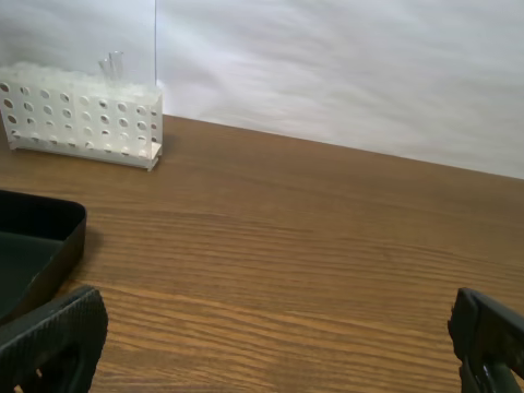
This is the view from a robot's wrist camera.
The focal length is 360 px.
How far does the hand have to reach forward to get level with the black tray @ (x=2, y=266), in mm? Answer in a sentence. The approach-axis offset between the TCP and the black tray @ (x=2, y=266) is 155 millimetres.
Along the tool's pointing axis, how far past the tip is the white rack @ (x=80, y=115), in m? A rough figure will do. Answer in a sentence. In the gripper's forward direction, the gap from the tips to the white rack @ (x=80, y=115) measures 0.35 metres.
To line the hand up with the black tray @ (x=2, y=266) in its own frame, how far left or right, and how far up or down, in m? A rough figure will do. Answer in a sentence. Aligning the claw with the black tray @ (x=2, y=266) in the end effector's frame takes 0.23 metres left and 0.11 metres down.
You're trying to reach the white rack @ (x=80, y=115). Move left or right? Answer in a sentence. To center on the white rack @ (x=80, y=115), the arm must translate left.
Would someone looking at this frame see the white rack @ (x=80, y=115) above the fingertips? Yes.
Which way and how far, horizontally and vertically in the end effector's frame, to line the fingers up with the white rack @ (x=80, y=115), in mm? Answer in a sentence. The alignment correction needed for the white rack @ (x=80, y=115) in the tool frame is 244 millimetres left and 39 millimetres down.
